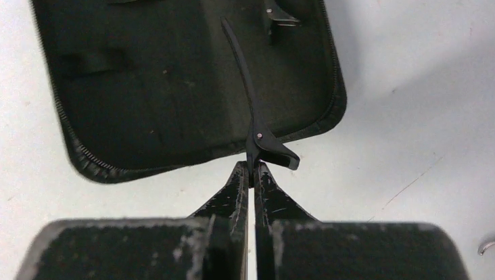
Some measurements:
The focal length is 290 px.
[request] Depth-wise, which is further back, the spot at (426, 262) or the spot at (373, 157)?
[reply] the spot at (373, 157)
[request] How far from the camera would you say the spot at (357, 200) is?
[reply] ~0.223 m
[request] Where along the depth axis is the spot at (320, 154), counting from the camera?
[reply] ~0.223 m
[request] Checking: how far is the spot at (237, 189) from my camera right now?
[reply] ~0.103 m
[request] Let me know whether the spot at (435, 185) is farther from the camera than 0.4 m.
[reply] no
